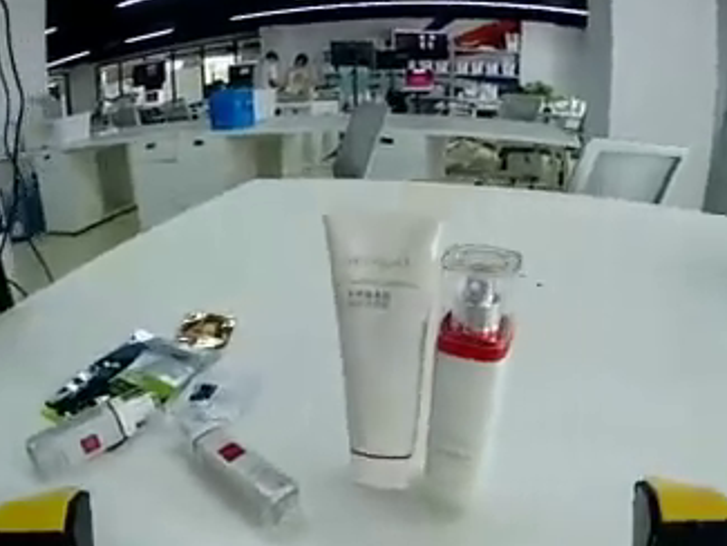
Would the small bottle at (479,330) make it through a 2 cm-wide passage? no
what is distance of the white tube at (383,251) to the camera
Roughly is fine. That's 24 cm.
